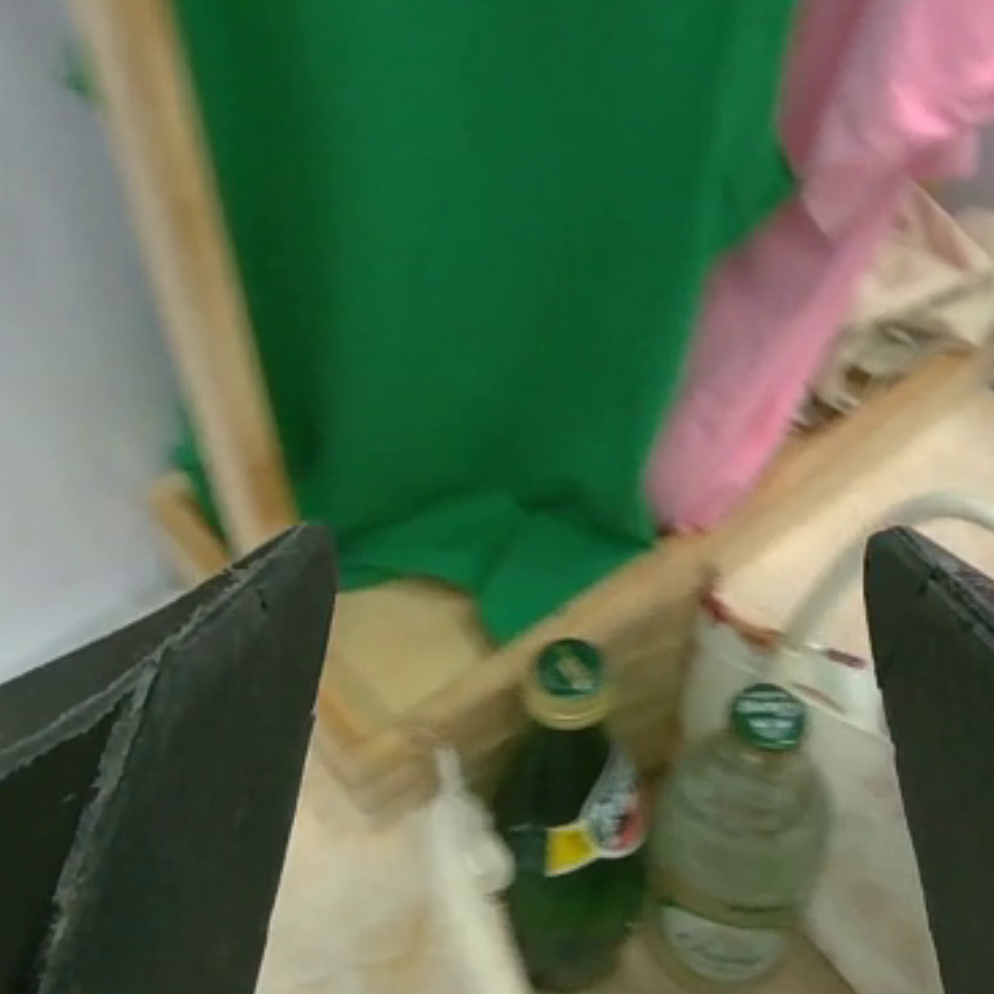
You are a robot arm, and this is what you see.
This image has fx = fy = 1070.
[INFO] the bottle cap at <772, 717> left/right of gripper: right
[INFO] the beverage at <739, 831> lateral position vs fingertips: right 49 millimeters
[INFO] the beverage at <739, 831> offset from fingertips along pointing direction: 47 millimeters
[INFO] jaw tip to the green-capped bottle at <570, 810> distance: 249 millimeters
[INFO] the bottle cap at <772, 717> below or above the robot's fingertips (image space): below
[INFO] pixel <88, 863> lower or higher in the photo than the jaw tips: lower
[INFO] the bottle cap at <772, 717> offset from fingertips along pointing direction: 71 millimeters
